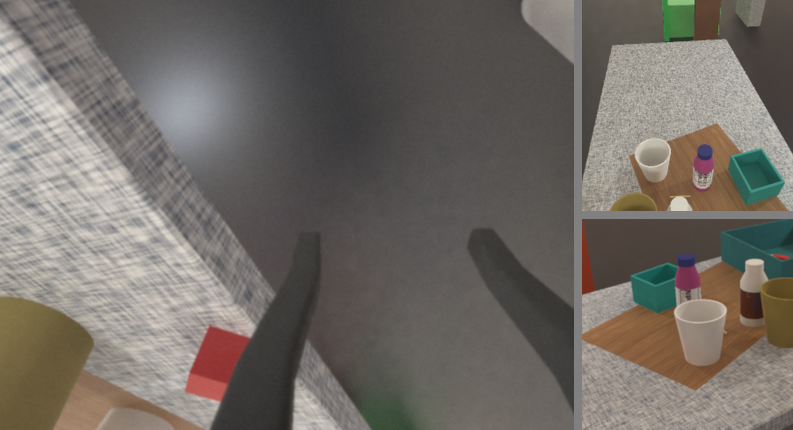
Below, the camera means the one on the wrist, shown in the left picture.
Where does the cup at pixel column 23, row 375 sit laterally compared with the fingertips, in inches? Roughly 7 in to the left for the cup at pixel column 23, row 375.
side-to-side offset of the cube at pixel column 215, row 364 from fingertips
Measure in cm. Around 8 cm to the left.
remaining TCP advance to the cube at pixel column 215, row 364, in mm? 15 mm ahead.
